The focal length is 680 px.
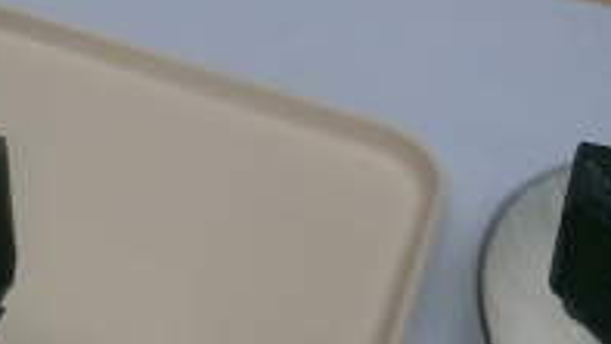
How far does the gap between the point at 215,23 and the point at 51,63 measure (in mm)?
97

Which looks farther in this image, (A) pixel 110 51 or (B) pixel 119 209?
(A) pixel 110 51

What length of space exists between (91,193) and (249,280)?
0.248ft

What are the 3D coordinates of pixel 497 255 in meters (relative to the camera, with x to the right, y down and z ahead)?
(0.063, 0.028, 0.236)

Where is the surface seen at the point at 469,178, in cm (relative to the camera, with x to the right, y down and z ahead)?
(7.0, 0.2, 30.6)

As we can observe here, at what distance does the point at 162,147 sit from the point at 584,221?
0.22 meters

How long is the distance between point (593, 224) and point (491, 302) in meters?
0.14

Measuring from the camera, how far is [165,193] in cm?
27.1

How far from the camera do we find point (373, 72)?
35.8cm

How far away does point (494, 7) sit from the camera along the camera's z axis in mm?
429

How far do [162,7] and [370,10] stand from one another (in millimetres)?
123

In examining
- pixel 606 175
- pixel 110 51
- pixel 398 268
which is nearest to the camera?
pixel 606 175

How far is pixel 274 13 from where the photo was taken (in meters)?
0.39

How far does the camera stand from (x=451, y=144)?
323 mm

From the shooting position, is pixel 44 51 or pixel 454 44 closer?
pixel 44 51

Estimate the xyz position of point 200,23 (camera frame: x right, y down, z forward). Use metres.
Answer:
(-0.060, -0.084, 0.374)

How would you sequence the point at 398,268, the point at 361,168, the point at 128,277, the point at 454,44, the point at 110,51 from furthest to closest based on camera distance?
the point at 454,44
the point at 110,51
the point at 361,168
the point at 398,268
the point at 128,277

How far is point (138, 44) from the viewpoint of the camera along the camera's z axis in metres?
0.35

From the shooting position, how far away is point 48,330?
217 mm

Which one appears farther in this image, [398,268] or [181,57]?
[181,57]

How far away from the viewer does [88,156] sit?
279mm

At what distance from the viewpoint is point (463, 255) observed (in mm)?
271
